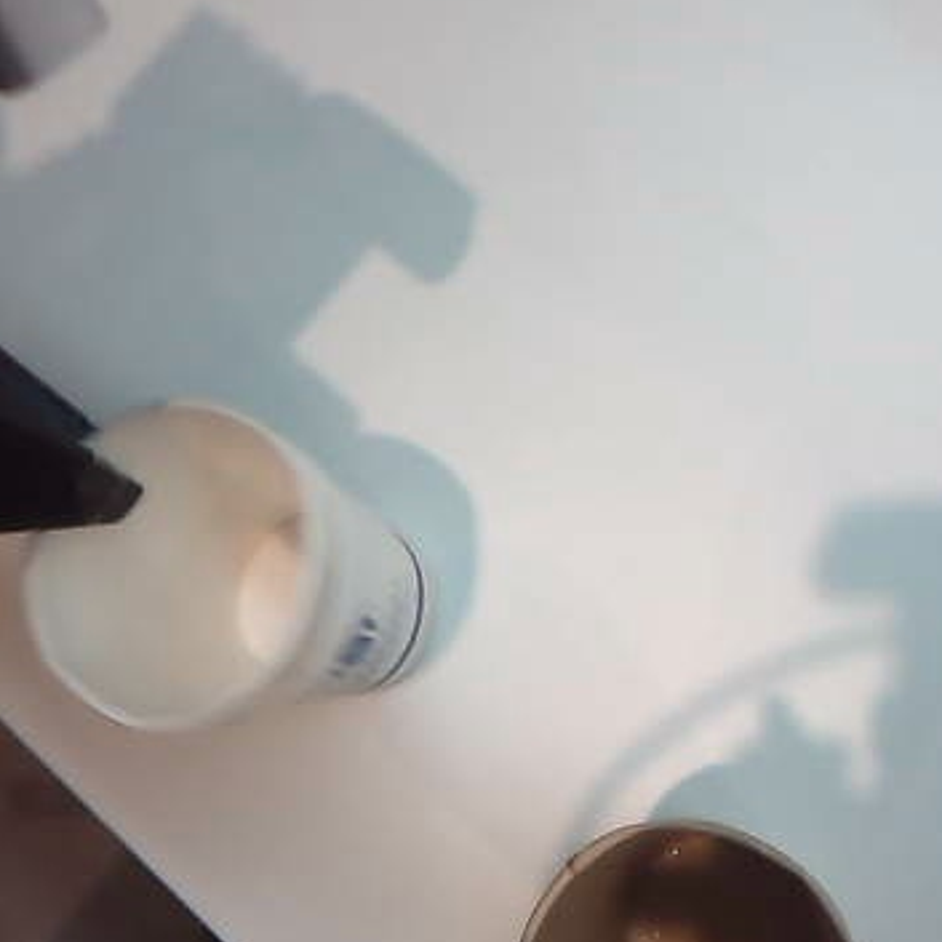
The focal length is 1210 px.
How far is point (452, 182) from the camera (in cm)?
38.9
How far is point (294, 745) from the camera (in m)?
0.374
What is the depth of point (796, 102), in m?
0.368
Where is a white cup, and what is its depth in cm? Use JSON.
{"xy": [246, 585], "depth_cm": 36.7}
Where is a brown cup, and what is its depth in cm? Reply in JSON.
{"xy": [732, 940], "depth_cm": 32.8}
